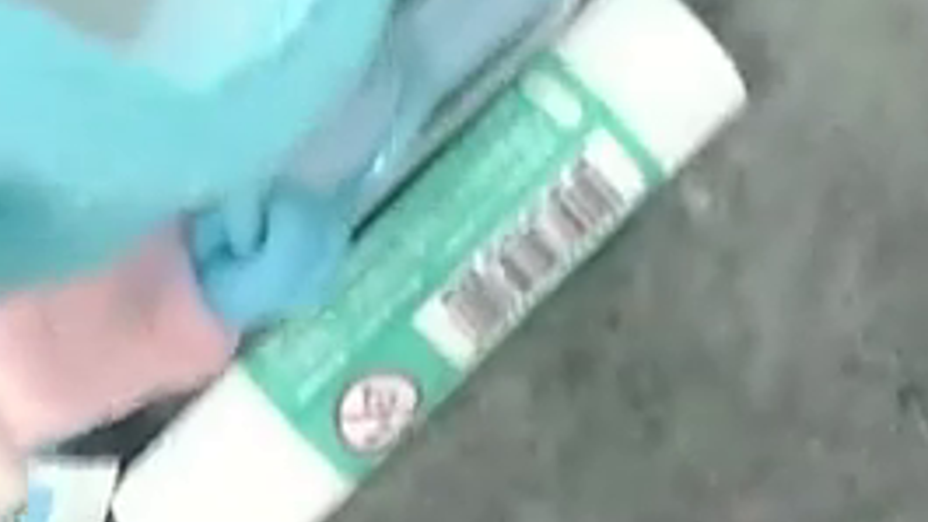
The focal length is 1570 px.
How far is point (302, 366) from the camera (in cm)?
17.1
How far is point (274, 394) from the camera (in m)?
0.17
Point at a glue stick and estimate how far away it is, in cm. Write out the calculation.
Pixel: (632, 89)
Opposite edges: (364, 232), (489, 354)
Size in the image = sqrt((489 - 364)**2 + (354 - 232)**2) = 175 px
Real size ~ 1.9 cm
Depth = focal length * real size / size in the image = 1570 * 1.9 / 175 = 17.0 cm
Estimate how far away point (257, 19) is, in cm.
12.2
